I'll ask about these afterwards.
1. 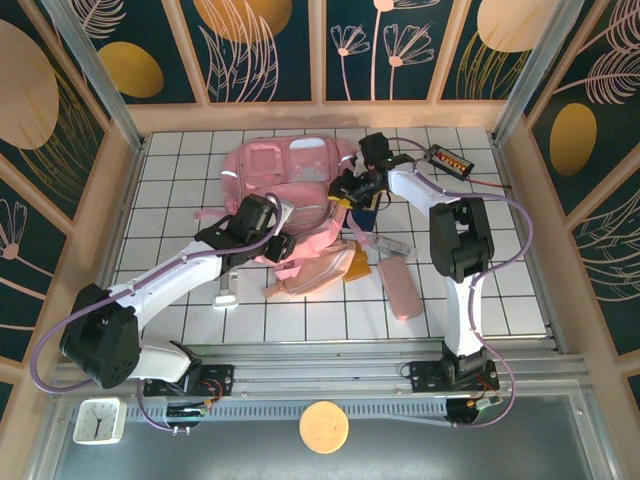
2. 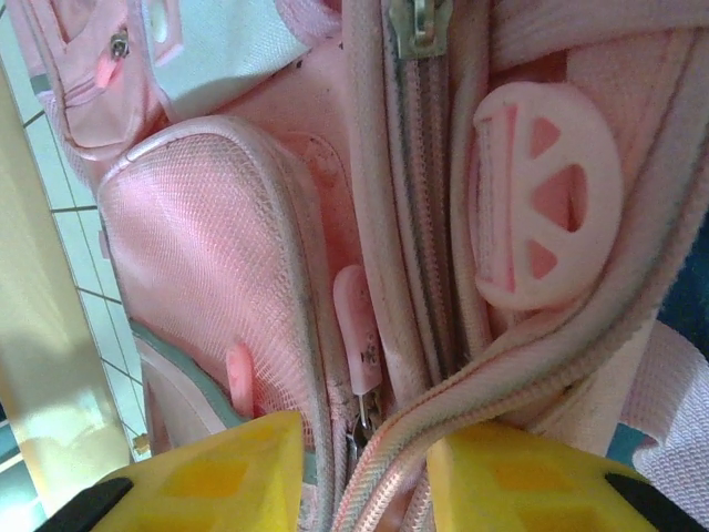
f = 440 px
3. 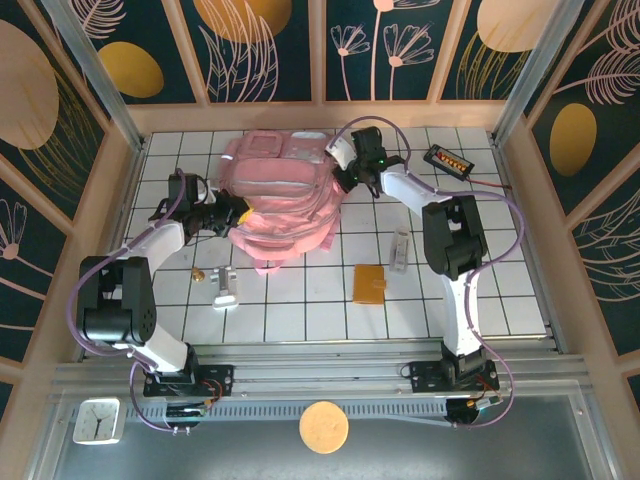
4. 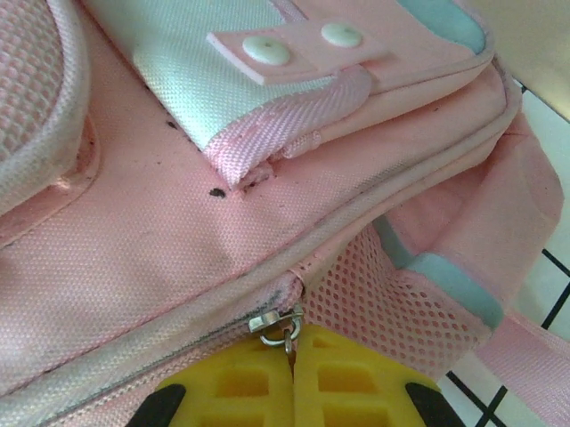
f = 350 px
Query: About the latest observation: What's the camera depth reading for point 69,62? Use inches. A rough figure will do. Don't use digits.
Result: three inches
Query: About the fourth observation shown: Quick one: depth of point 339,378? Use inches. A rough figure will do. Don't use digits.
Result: three inches
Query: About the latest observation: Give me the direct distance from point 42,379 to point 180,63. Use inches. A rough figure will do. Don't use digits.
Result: three inches
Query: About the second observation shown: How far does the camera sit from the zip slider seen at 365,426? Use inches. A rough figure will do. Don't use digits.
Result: four inches
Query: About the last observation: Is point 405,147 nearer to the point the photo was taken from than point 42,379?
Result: nope
